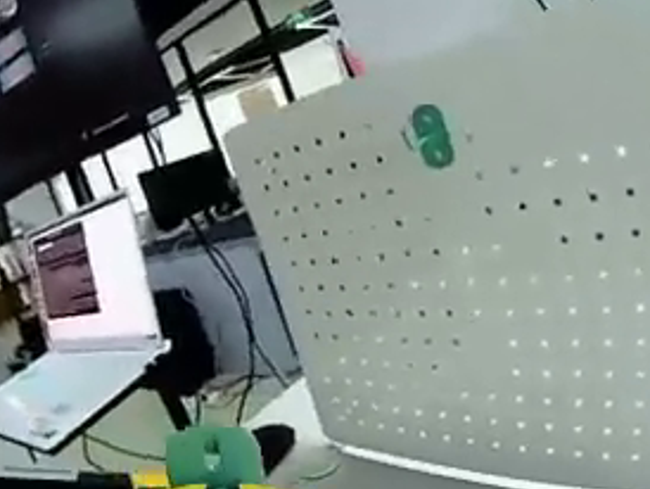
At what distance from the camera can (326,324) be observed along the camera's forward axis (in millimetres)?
486

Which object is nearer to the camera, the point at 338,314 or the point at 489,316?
the point at 489,316

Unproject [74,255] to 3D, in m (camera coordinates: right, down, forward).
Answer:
(-0.424, 0.018, 0.781)

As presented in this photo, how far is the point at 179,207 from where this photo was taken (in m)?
2.935

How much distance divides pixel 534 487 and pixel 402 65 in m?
0.370

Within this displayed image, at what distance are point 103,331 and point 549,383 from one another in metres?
0.684

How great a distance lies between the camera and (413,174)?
36.8 cm

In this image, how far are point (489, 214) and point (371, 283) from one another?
130 millimetres

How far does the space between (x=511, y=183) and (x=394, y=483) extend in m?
0.316

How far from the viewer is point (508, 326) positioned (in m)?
0.361

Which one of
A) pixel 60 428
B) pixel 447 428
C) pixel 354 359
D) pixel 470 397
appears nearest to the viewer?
pixel 470 397

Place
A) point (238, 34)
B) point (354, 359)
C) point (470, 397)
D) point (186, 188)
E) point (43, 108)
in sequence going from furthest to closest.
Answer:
point (238, 34), point (186, 188), point (43, 108), point (354, 359), point (470, 397)

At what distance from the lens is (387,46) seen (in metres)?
2.777

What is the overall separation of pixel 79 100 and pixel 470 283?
52.7cm

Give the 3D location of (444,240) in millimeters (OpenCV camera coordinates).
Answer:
(91, -3, 372)

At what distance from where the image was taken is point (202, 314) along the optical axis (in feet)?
9.023

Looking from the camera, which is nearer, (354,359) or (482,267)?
(482,267)

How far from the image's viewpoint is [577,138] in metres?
0.283

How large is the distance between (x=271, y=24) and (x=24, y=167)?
3.688m

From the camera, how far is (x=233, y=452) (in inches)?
4.83

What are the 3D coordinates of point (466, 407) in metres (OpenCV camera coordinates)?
(0.128, 0.138, 0.412)

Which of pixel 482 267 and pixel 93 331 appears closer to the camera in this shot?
pixel 482 267

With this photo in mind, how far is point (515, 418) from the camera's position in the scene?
1.257 feet
